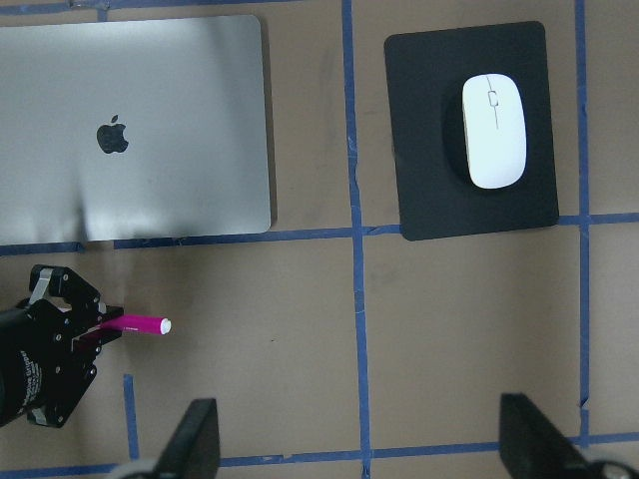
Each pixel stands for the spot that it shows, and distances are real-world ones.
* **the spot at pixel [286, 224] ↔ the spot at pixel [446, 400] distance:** 25.2 cm.
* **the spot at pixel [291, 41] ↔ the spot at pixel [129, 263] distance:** 27.3 cm.
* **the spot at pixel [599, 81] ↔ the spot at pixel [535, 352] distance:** 28.5 cm.
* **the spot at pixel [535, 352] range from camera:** 48.8 cm.
